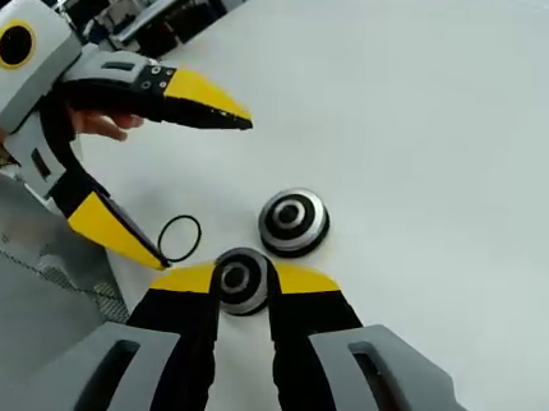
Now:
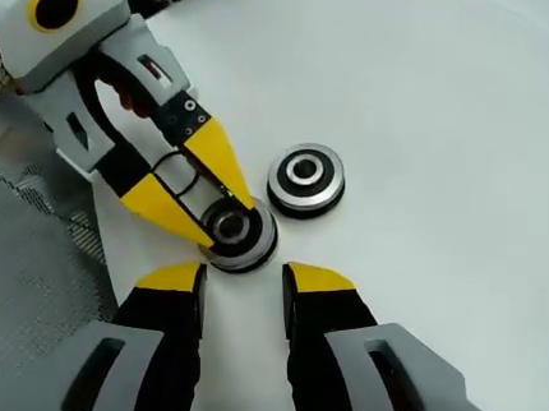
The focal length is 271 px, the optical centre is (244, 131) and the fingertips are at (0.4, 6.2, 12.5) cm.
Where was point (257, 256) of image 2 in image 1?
[259, 300]
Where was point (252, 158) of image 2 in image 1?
[244, 215]
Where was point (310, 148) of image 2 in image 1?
[291, 193]
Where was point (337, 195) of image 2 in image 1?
[323, 229]
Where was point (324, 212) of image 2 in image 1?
[314, 247]
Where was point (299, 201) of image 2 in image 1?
[289, 242]
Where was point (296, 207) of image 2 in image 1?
[288, 248]
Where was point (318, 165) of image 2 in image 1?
[300, 207]
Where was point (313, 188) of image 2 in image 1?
[299, 229]
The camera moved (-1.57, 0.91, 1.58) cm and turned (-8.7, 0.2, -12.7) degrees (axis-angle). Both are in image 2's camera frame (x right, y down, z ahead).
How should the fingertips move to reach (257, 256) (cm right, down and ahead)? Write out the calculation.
Match in image 1: (259, 300)
Lens distortion: too large to triangulate
Depth ≈ 12.1 cm
Right of the camera ≈ 0.6 cm
Down from the camera ≈ 6.0 cm
Offset = (right, down, depth) − fingertips = (0.6, 6.0, 12.1) − (0.4, 6.2, 12.5) = (0.2, -0.2, -0.4) cm
Would closing now pinch that exact spot? yes
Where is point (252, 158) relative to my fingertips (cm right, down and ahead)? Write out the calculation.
Match in image 1: (244, 215)
Lens distortion: small
Without the rotation = (244, 215) rotated by (8.7, -0.2, 12.7) degrees = (230, 170)
Parallax in x = 230 − 252 = -22 px
Pixels from centre = 230 − 244 = -14 px
Depth = (focal length × move right − pixels from centre × move ahead) / parallax = (271 × (-1.57) − (-14) × 1.58) / (-22) = (-425.47 − (-22.12)) / (-22) = -403.35 / (-22) = 18.3 cm
Right of the camera = (x − centre x) × depth / focal length = (252 − 244) × 18.3 / 271 = 0.5 cm
Down from the camera = (y − centre y) × depth / focal length = (158 − 131) × 18.3 / 271 = 1.8 cm
Offset = (right, down, depth) − fingertips = (0.5, 1.8, 18.3) − (0.4, 6.2, 12.5) = (0.1, -4.4, 5.8) cm
Would closing now pinch that exact spot? no
